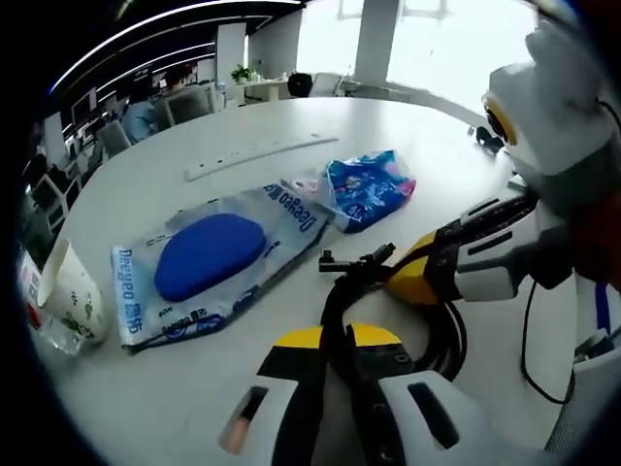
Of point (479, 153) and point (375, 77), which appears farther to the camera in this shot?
point (375, 77)

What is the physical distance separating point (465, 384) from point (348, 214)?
187 mm

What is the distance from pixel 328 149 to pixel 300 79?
213.6cm

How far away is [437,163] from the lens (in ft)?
1.197

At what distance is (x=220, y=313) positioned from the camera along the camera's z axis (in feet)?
0.405

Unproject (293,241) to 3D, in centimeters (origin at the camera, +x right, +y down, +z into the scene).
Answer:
(-3.0, 0.2, 16.7)

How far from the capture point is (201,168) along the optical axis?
0.277 meters

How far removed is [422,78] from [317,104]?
6.728 ft

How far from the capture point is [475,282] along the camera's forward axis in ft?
0.262

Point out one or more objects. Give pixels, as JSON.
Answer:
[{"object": "coiled black cable", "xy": [388, 291]}]

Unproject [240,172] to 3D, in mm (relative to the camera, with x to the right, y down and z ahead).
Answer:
(-131, -98, 268)

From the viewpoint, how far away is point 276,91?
9.314 feet

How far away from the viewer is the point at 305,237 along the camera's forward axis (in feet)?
0.552

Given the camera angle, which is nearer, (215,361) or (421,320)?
(215,361)

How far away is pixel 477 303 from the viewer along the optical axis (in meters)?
0.150

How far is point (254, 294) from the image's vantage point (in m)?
0.144

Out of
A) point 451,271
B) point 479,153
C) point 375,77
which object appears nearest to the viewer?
point 451,271

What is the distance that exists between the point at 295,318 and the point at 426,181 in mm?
286
